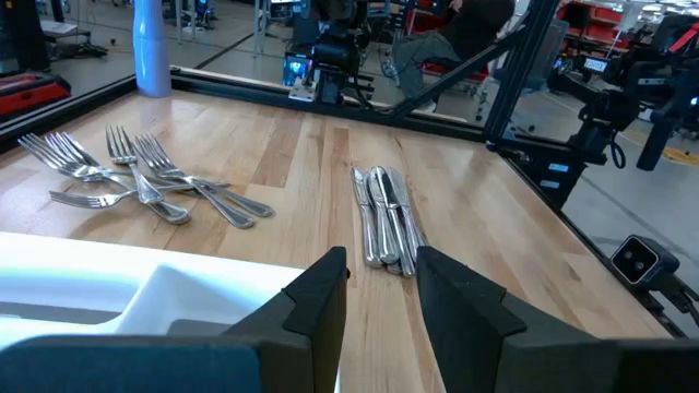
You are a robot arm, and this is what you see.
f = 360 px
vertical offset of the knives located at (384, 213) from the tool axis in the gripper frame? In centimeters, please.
Down 10.9 cm
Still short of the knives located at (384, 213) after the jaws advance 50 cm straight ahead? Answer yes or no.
No
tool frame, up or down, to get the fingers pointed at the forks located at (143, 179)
Down
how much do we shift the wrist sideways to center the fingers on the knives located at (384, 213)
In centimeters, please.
Right 2.9 cm
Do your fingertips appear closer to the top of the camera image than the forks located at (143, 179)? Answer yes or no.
No
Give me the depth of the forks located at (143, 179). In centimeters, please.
41.4 cm
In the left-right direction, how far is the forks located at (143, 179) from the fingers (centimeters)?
Left 25.6 cm
